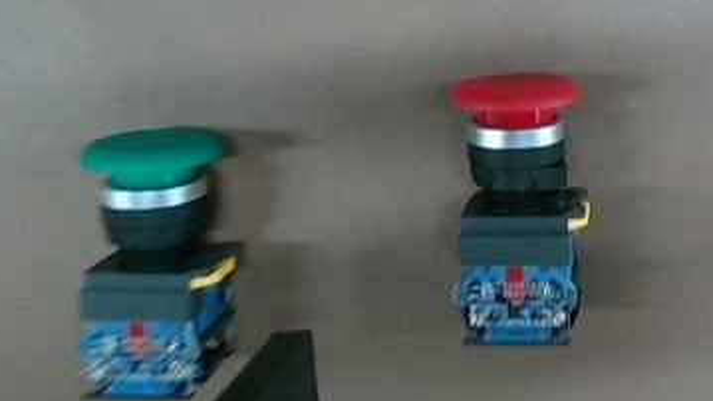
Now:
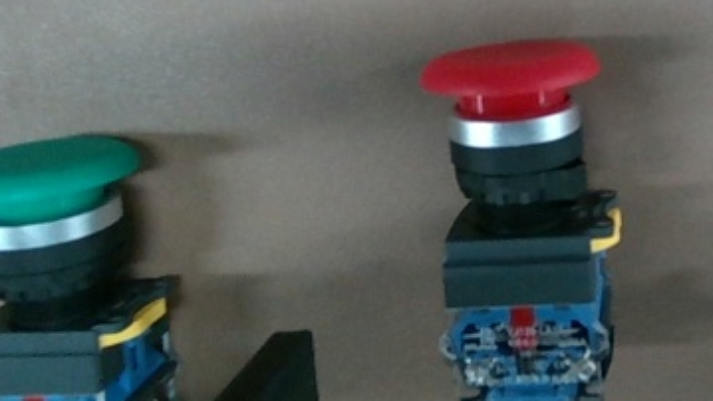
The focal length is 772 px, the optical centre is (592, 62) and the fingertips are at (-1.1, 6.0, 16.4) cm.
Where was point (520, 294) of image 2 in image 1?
[514, 258]
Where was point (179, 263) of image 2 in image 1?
[245, 231]
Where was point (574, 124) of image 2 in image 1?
[560, 135]
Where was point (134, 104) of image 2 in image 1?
[217, 106]
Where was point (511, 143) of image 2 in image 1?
[513, 146]
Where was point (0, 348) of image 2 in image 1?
[115, 284]
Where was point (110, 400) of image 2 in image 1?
[194, 328]
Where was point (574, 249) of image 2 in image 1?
[555, 226]
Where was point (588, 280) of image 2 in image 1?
[564, 250]
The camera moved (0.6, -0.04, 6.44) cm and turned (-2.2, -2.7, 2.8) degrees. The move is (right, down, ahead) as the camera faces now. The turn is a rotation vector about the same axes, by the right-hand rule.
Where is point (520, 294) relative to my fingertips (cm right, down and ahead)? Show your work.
Match in image 1: (514, 258)
Lens distortion: small
Corrected for the turn = (514, 258) rotated by (2.2, 2.7, -2.8) degrees = (560, 229)
Disparity in y = 229 - 294 = -65 px
Pixels from centre = 229 - 62 = 167 px
Depth = (focal length × move down - pixels from centre × move ahead) / disparity = (772 × (-0.04) - 167 × 6.44) / (-65) = (-30.88 - 1075.48) / (-65) = -1106.36 / (-65) = 17.0 cm
Right of the camera = (x - centre x) × depth / focal length = (520 - 592) × 17.0 / 772 = -1.6 cm
Down from the camera = (y - centre y) × depth / focal length = (294 - 62) × 17.0 / 772 = 5.1 cm
From the fingertips = (right, down, depth) - fingertips = (-1.6, 5.1, 17.0) - (-1.1, 6.0, 16.4) = (-0.5, -0.9, 0.6) cm
Would closing now pinch that exact spot? maybe
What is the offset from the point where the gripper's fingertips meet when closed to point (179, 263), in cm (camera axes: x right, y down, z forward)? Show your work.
Match in image 1: (245, 231)
Lens distortion: small
Corrected for the turn = (245, 231) rotated by (2.2, 2.7, -2.8) degrees = (298, 213)
Disparity in x = 298 - 179 = 119 px
Pixels from centre = 298 - 592 = -294 px
Depth = (focal length × move right - pixels from centre × move ahead) / disparity = (772 × 0.6 - (-294) × 6.44) / 119 = (463.2 - (-1893.36)) / 119 = 2356.56 / 119 = 19.8 cm
Right of the camera ≈ -10.8 cm
Down from the camera ≈ 5.2 cm
From the fingertips = (right, down, depth) - fingertips = (-10.8, 5.2, 19.8) - (-1.1, 6.0, 16.4) = (-9.7, -0.8, 3.4) cm
Would closing now pinch that exact spot? no
